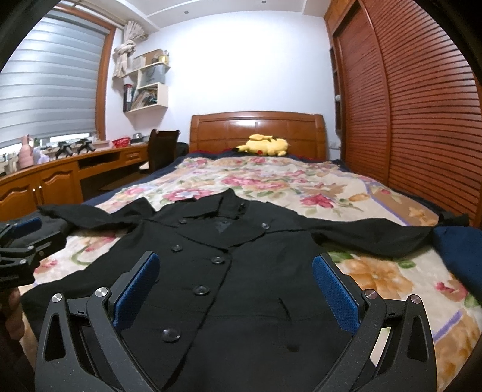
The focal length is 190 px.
> If the yellow plush toy were perfectly sharp in this shot, would any blur on the large button @ column 171, row 335 come from it being behind the focus or in front of the focus?
In front of the focus
> Is pulling the large button @ column 171, row 335 to the right in the photo a way to move it away from the yellow plush toy?
No
> If I'm looking into the lens and want the yellow plush toy moved next to the large button @ column 171, row 335, do I move it to my left or right?
Right
> If this image were a map with north pointing up, which of the large button @ column 171, row 335 or the yellow plush toy would lie further north?
The yellow plush toy
